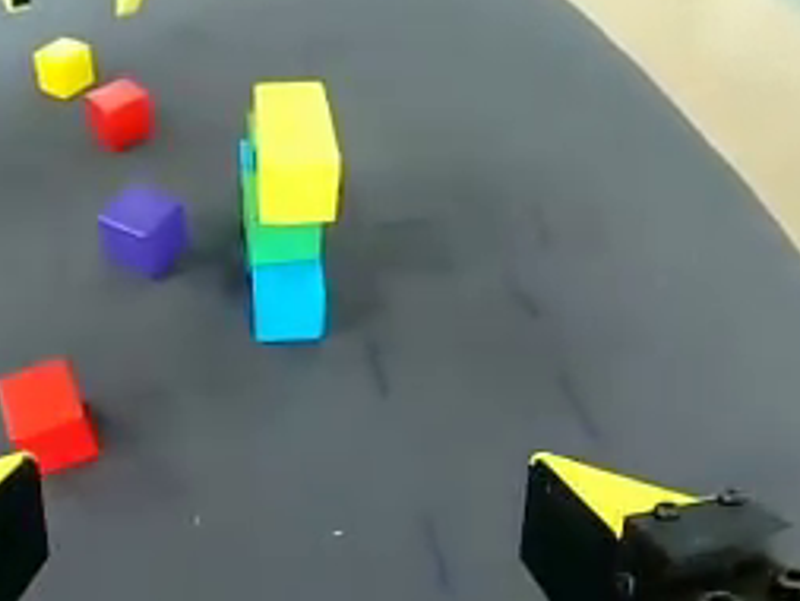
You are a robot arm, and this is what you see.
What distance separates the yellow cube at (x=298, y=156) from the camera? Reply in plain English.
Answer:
Roughly 25.0cm.
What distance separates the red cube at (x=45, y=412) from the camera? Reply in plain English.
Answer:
Roughly 23.0cm.
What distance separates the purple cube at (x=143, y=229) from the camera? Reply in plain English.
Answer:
Roughly 30.6cm.
